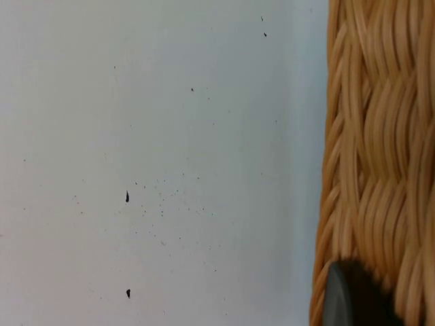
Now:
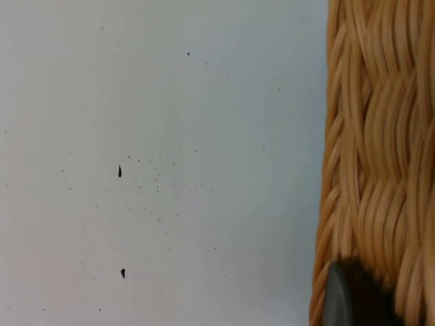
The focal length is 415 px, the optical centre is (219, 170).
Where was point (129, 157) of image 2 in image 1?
[136, 183]
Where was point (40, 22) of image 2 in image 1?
[58, 62]
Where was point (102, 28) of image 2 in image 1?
[114, 66]
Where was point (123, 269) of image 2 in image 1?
[128, 290]
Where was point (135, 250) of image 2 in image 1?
[140, 271]
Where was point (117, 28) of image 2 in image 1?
[127, 66]
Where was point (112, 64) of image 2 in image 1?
[122, 99]
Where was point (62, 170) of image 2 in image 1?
[75, 196]
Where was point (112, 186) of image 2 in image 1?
[120, 211]
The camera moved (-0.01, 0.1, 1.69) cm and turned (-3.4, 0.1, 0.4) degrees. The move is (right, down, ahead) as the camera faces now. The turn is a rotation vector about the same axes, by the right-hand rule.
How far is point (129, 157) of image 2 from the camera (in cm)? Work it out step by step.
In image 1: (136, 183)
Lens distortion: small
Corrected for the turn = (136, 183) rotated by (3.4, -0.1, -0.4) degrees = (135, 159)
Shift in x = 135 - 129 = 6 px, too small to triangulate
Depth by eye ≈ 22.0 cm
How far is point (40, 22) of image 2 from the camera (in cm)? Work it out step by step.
In image 1: (58, 62)
Lens distortion: small
Corrected for the turn = (58, 62) rotated by (3.4, -0.1, -0.4) degrees = (54, 36)
Shift in x = 54 - 40 = 14 px
Pixels from centre = 54 - 219 = -165 px
Depth = (focal length · move right - pixels from centre · move ahead) / shift = (415 · (-0.01) - (-165) · 1.69) / 14 = (-4.15 - (-278.85)) / 14 = 274.7 / 14 = 19.6 cm
